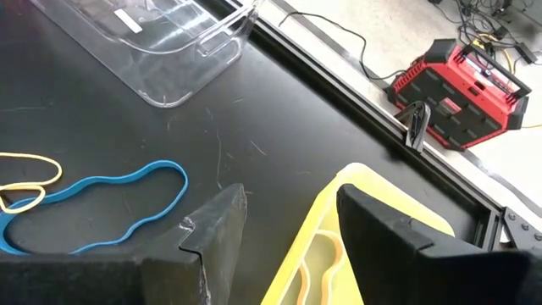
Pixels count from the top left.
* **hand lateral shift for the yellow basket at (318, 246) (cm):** right by 3.9
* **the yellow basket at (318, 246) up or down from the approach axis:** down
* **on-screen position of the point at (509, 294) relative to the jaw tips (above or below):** below
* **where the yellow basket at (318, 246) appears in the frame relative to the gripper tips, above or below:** below
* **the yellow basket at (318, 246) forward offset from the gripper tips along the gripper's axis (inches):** 5.3
